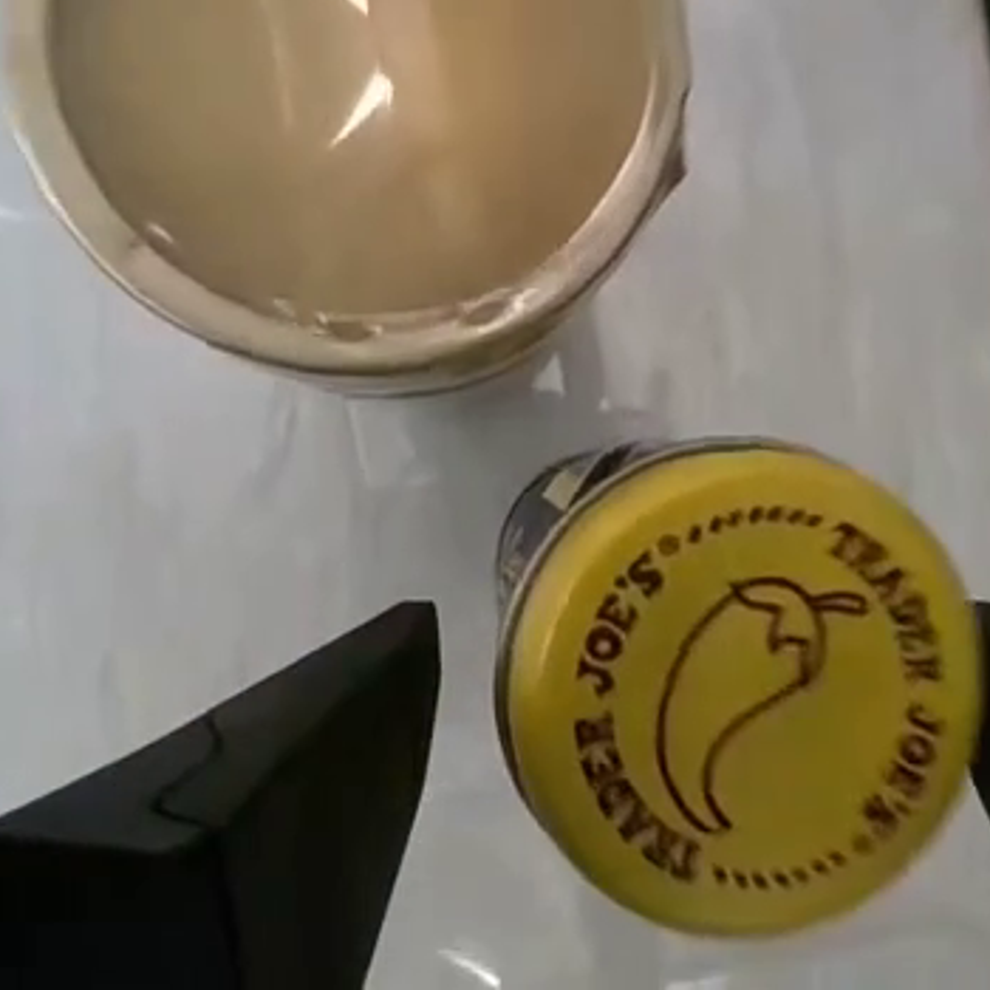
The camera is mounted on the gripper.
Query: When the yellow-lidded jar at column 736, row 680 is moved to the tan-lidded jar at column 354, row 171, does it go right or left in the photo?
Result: Left
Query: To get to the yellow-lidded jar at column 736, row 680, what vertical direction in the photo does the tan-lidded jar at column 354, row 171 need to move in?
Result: Down
